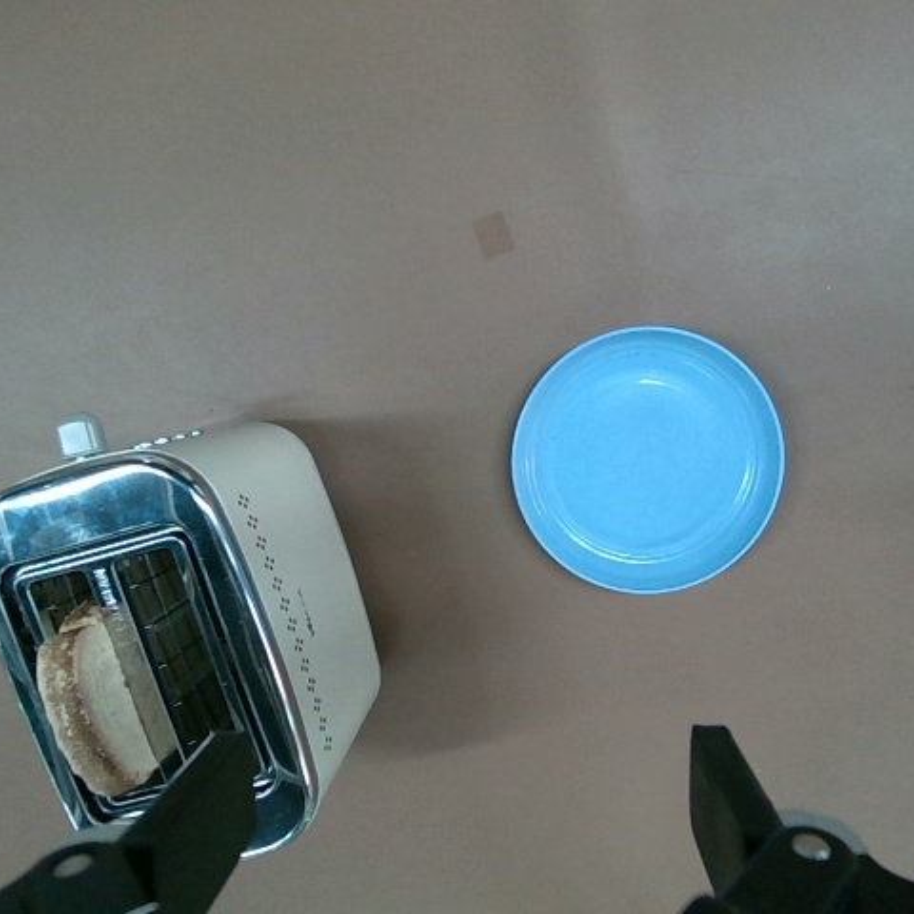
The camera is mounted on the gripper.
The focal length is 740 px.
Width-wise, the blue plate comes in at 200 millimetres.
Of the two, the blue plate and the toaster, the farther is the blue plate.
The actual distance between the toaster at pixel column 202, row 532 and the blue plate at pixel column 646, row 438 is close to 314 millimetres.
